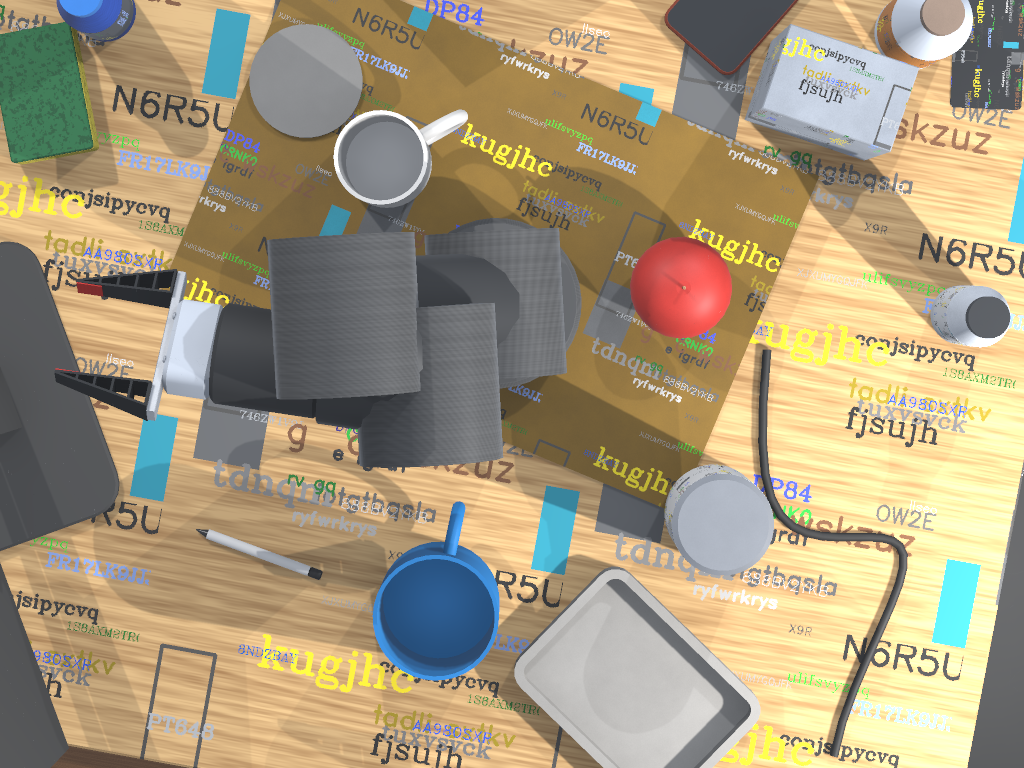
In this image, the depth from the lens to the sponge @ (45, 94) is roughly 2.16 m.
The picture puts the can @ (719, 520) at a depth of 2.09 m.
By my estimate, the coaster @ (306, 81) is 2.19 m from the camera.
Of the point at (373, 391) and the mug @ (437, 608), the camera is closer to the point at (373, 391).
